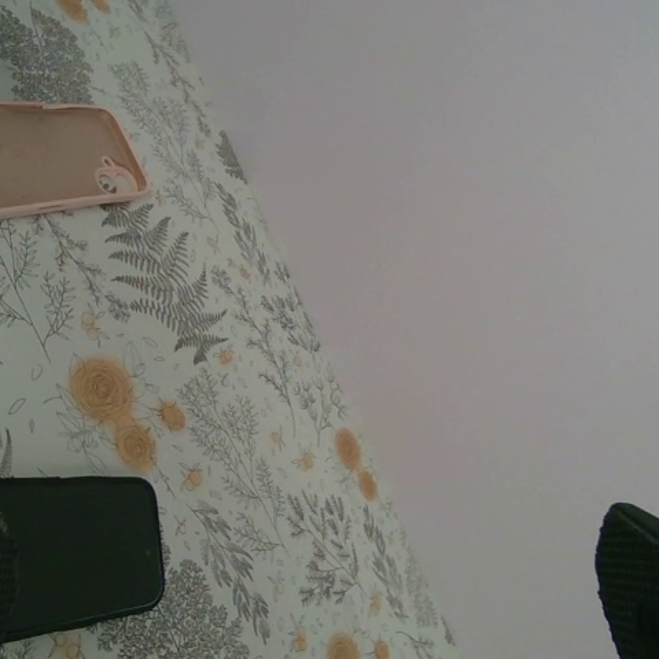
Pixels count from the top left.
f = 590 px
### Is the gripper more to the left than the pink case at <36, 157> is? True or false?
False.

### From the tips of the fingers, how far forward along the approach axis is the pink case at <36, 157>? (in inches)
Only counting the approach direction, the pink case at <36, 157> is forward of the fingertip plane by 13.0 inches.

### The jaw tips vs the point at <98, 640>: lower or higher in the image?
The jaw tips are higher in the image.

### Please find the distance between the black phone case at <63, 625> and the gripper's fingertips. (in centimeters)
The distance from the fingertips to the black phone case at <63, 625> is 25.7 centimeters.

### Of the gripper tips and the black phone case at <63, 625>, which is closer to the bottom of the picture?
The black phone case at <63, 625> is nearer the bottom of the picture than the gripper tips.

